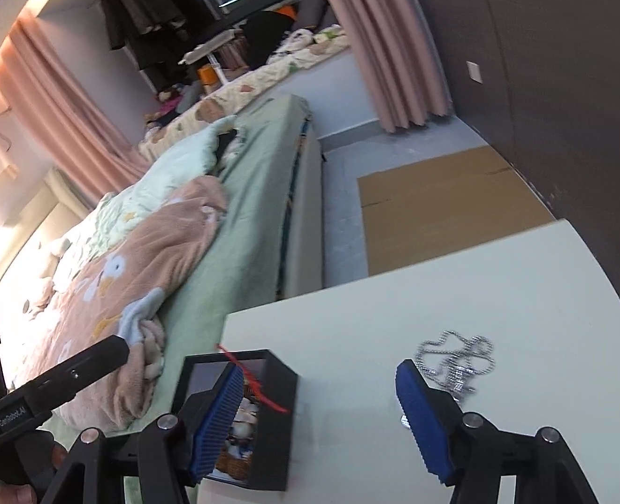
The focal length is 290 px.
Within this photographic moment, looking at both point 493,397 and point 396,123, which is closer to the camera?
point 493,397

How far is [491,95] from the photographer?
881 mm

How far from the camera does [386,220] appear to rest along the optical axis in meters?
1.065

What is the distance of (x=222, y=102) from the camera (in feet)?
4.975

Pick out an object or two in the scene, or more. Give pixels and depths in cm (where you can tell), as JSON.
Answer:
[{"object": "table", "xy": [531, 297], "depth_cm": 20.6}, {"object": "box", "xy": [279, 438], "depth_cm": 20.0}, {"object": "silver chain necklace", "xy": [458, 356]}]

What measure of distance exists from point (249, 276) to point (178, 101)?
7.618 feet

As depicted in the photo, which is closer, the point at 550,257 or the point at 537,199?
the point at 550,257

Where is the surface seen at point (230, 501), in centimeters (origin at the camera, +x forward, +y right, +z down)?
(18.8, -7.9, 23.0)

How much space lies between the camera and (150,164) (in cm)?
177.4

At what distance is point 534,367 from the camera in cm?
16.5

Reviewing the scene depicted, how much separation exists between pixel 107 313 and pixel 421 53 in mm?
1636

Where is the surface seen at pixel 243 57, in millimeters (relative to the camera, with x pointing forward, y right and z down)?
(1903, -539, -1597)

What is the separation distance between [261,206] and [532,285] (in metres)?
0.527

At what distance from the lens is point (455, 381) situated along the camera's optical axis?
0.194m

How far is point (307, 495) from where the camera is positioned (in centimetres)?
17.4

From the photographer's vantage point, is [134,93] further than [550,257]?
Yes

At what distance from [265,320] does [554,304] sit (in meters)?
0.315

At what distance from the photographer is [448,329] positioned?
230 mm
